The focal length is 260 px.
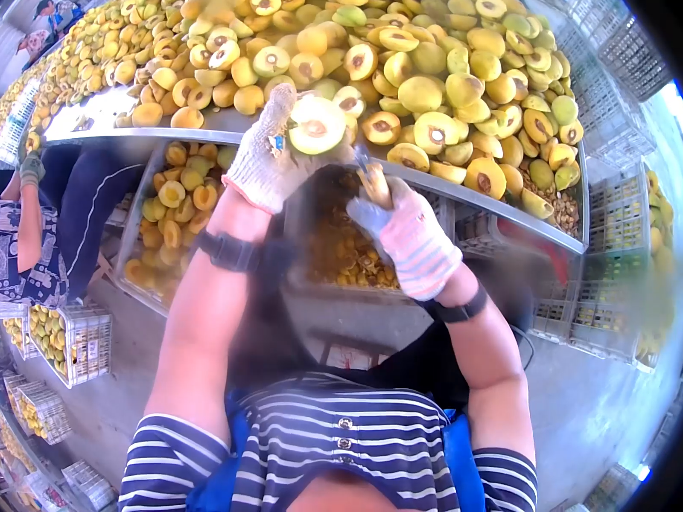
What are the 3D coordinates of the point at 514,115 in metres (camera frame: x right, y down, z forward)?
(0.324, -0.249, 0.348)

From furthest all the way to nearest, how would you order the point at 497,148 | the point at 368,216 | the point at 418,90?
the point at 497,148 → the point at 418,90 → the point at 368,216

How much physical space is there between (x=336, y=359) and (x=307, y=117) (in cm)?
65.4

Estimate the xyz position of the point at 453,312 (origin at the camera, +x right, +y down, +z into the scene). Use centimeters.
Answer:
(12.9, 6.3, 27.4)

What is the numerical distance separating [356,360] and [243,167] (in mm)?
674

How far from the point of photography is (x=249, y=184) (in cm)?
25.1

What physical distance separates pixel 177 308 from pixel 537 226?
54.7cm

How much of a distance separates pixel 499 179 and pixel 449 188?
9.3 cm

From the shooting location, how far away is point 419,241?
253 mm

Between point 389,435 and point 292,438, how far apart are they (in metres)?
0.098

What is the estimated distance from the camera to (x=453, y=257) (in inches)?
10.16

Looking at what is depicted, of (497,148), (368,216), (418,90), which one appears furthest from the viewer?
(497,148)

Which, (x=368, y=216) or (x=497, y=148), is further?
(x=497, y=148)

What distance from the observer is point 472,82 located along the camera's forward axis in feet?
0.946

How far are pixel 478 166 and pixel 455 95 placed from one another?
0.117 meters

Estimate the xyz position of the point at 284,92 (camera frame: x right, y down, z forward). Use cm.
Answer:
(-5.3, -16.8, 22.5)

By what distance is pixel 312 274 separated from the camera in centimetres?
73.7

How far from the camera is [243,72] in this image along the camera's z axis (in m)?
0.370

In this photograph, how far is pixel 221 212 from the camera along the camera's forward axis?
0.260 meters

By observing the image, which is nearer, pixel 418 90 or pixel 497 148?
pixel 418 90

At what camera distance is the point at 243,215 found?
0.865ft

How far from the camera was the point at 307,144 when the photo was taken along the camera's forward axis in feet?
0.918
